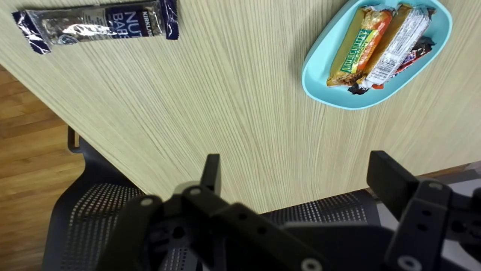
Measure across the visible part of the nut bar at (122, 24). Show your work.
Physical size ~ 16.4 cm
Opposite edges: (22, 32), (178, 20)
Size in the image = sqrt((178 - 22)**2 + (32 - 20)**2) = 156 px
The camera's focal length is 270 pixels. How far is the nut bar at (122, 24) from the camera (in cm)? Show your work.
Depth = focal length * physical size / size in the image = 270 * 16.4 / 156 = 28.4 cm
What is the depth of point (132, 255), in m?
0.08
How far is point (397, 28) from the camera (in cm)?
35.5
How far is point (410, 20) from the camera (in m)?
0.35
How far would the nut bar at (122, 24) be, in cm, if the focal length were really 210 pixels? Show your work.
Depth = focal length * physical size / size in the image = 210 * 16.4 / 156 = 22.1 cm
